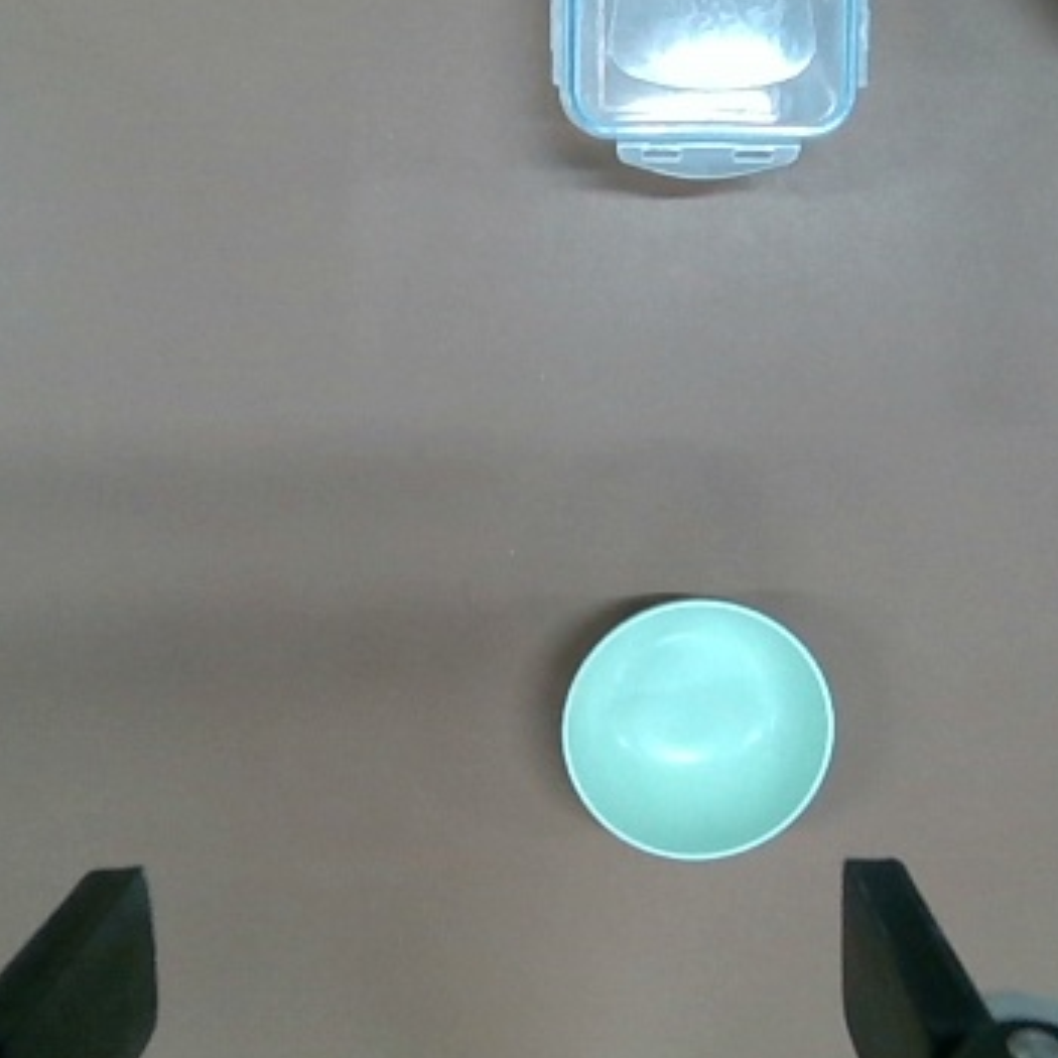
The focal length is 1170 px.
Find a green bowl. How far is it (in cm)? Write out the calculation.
Pixel: (699, 723)
Edge pixels: (563, 730), (832, 730)
Apparent size = 832 - 563 = 269 px
True size ≈ 13.6 cm
Depth = focal length · true size / apparent size = 1170 · 13.6 / 269 = 59.2 cm
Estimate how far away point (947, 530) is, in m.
0.614
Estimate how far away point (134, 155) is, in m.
0.588
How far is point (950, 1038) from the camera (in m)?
0.112
